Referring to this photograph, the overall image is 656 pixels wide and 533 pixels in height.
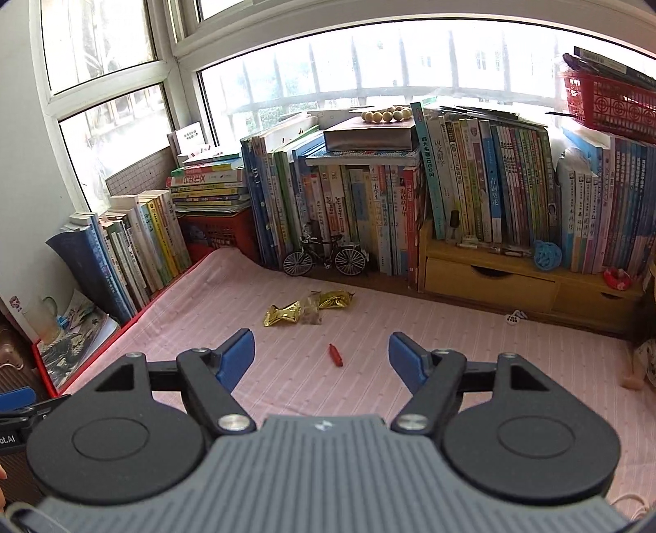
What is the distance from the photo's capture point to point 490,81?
1.726ft

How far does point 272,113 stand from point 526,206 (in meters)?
0.750

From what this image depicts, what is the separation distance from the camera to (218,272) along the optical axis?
0.671 m

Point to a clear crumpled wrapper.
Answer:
[310, 314]

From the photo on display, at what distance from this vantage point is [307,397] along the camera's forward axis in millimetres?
412

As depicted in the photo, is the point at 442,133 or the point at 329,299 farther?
the point at 329,299

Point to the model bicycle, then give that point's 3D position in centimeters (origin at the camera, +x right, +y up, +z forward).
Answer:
[326,256], at (0.5, 0.9, 65.3)

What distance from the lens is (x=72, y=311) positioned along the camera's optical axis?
1.909 ft

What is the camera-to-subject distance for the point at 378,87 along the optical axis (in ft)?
2.201

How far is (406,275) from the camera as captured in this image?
60.3cm

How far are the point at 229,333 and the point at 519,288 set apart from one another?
0.530 metres

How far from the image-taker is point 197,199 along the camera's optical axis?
2.268ft

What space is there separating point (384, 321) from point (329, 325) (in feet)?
0.316

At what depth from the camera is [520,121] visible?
381 mm

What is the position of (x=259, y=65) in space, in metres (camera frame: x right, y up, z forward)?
(-0.195, 0.589, 0.772)

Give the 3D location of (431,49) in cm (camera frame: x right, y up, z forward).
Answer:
(24.6, 48.8, 54.9)

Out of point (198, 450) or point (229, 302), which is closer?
point (198, 450)

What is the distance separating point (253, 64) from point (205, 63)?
149 millimetres

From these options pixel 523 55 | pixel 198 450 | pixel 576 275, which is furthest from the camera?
pixel 523 55
